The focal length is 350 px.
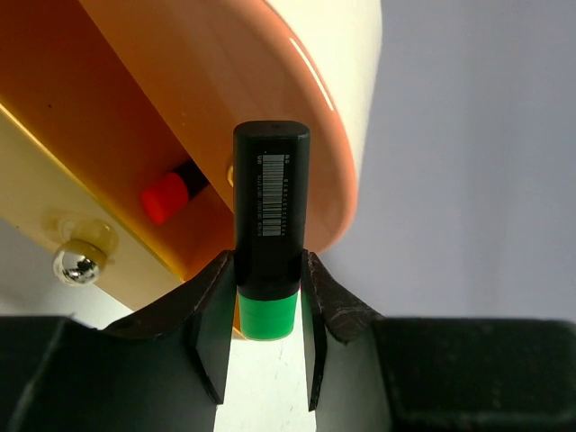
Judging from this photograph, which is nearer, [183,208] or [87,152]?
[87,152]

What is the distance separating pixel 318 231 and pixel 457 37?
1.145ft

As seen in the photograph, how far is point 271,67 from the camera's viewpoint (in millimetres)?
136

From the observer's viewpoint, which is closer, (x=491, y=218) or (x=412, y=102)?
(x=412, y=102)

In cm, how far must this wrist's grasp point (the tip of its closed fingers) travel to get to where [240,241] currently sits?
2.0

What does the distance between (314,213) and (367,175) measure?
434 millimetres

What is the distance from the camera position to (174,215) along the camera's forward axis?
277mm

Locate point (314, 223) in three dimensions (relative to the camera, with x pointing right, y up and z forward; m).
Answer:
(0.019, -0.002, 0.207)

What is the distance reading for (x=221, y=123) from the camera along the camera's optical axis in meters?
0.163

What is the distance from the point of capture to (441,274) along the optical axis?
748mm

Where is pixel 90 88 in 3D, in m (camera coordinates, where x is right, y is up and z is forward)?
(-0.116, 0.080, 0.213)

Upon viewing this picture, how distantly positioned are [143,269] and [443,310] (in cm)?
83.9

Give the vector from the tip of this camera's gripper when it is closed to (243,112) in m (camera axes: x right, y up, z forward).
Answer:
(-0.011, 0.064, 0.006)

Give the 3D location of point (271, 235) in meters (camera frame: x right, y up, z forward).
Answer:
(-0.004, -0.006, 0.130)

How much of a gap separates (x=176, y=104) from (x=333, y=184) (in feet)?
0.275

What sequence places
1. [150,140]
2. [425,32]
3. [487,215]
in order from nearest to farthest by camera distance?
[150,140] < [425,32] < [487,215]

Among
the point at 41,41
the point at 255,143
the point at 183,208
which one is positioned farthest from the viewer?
the point at 183,208

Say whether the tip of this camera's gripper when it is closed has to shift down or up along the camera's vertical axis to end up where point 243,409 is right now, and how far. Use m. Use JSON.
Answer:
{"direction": "down", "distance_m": 0.273}

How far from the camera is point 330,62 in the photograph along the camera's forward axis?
0.507 feet

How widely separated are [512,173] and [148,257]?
21.34 inches

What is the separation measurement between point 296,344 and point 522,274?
1.500 ft

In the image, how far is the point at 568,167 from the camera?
48.6 centimetres

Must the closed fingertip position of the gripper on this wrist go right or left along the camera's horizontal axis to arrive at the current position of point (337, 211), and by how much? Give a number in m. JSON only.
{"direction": "right", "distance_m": 0.037}

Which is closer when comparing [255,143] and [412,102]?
[255,143]

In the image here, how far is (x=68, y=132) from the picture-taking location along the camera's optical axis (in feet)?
0.663

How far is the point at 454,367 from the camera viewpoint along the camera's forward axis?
0.102 ft

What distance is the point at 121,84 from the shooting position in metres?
0.231
